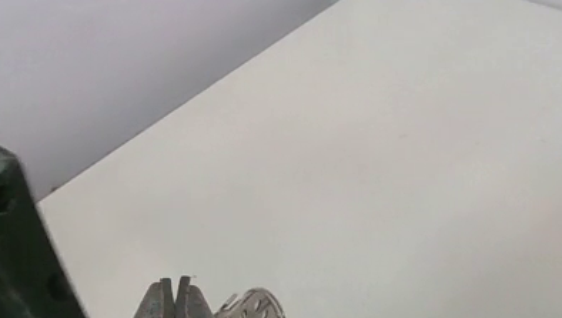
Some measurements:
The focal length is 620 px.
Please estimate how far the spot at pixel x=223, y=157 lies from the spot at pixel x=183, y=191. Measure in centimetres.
The real-world distance between the spot at pixel x=223, y=157 and the spot at pixel x=183, y=191 is approximately 6.1cm.
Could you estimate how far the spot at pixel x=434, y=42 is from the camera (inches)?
The spot at pixel x=434, y=42 has a depth from the camera of 29.6in.
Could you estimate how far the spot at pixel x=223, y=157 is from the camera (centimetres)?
Measured from the camera, the spot at pixel x=223, y=157 is 67.0cm away.
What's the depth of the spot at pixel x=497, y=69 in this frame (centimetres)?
In this image, the depth of the spot at pixel x=497, y=69 is roughly 69.9cm.
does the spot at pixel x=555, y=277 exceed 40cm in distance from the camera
Yes
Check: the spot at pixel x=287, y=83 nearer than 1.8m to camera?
Yes
